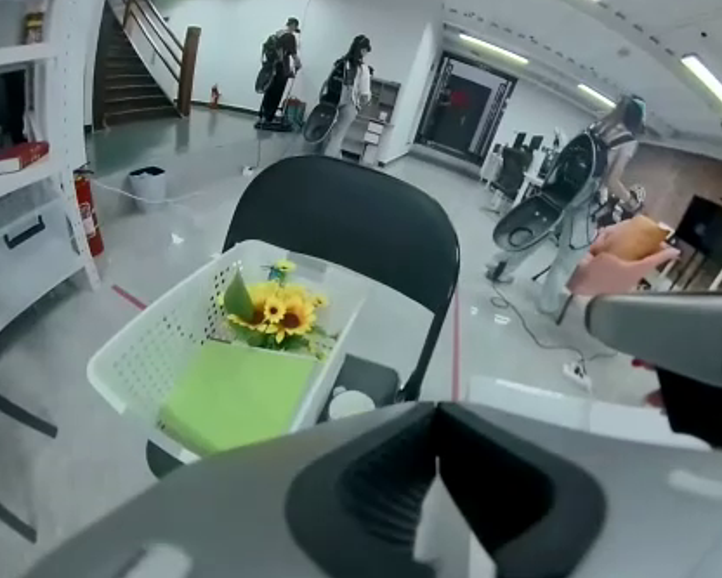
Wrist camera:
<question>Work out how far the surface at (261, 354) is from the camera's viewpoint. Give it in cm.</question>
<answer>Estimated at 39.4cm.</answer>
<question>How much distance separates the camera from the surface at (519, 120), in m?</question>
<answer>Roughly 4.270m.</answer>
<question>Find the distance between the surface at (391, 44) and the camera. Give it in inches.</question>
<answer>Looks like 114.4in.</answer>
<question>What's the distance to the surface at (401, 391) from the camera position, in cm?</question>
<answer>I'd say 53.8cm.</answer>
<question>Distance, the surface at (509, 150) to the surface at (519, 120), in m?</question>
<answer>Roughly 2.709m in a straight line.</answer>
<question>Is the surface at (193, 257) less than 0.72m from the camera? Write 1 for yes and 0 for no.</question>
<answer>0</answer>
